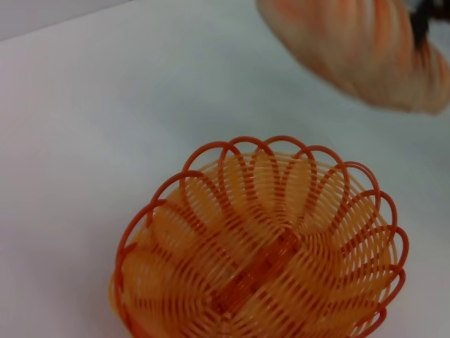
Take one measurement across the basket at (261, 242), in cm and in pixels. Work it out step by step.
Actual size ≈ 15.7 cm
Opposite edges: (122, 236), (407, 236)
Apparent size = 407 - 122 = 285 px
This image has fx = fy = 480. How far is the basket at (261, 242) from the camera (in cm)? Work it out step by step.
Depth = focal length * actual size / apparent size = 480 * 15.7 / 285 = 26.4 cm
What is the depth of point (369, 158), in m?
0.40
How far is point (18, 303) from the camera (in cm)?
23.9
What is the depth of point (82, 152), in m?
0.33
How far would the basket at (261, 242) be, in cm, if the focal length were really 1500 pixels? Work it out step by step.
Depth = focal length * actual size / apparent size = 1500 * 15.7 / 285 = 82.6 cm
